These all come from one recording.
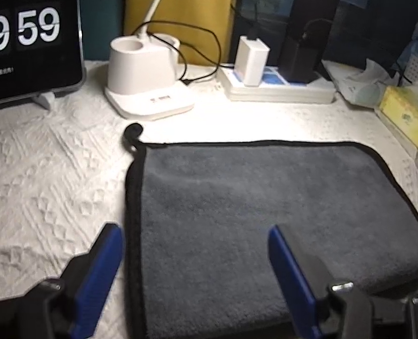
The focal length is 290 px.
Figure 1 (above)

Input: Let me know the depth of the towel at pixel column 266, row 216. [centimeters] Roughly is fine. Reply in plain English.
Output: It's 24 centimeters away.
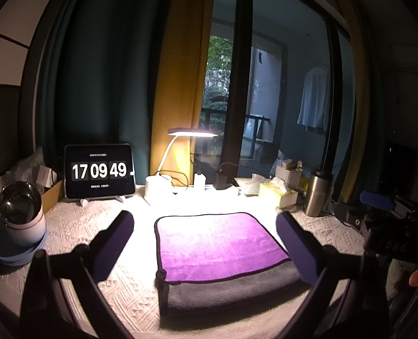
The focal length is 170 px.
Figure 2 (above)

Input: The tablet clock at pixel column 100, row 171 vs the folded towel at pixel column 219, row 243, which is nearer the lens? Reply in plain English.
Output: It looks like the folded towel is nearer.
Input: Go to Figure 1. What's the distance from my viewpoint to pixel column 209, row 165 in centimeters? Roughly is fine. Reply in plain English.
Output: Estimated at 28 centimeters.
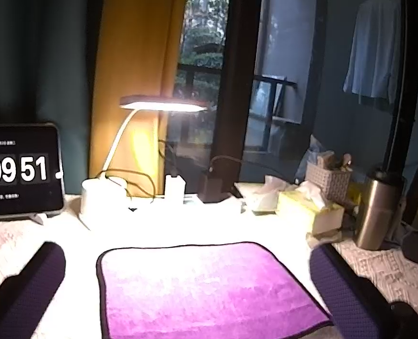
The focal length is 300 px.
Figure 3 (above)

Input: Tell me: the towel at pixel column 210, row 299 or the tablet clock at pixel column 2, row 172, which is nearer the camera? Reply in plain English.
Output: I'd say the towel.
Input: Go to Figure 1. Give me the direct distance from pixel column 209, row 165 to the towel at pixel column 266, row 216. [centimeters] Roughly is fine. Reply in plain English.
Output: Just about 7 centimeters.
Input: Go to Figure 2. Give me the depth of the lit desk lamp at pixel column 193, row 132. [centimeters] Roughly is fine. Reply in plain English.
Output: Its depth is about 41 centimeters.
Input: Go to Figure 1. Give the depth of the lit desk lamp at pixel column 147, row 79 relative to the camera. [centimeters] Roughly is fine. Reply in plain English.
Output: It's about 34 centimeters away.
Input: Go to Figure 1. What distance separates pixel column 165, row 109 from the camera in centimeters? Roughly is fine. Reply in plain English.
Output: 33 centimeters from the camera.
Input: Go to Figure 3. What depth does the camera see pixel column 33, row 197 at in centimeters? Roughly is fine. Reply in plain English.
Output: Roughly 48 centimeters.
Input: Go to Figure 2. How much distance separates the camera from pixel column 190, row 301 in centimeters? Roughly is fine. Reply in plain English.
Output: The camera is 20 centimeters from pixel column 190, row 301.
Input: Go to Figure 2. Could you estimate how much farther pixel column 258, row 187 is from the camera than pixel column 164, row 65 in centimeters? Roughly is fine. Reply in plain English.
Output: 21 centimeters, approximately.
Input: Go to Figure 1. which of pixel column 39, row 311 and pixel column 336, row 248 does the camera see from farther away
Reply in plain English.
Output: Pixel column 336, row 248 is further away.
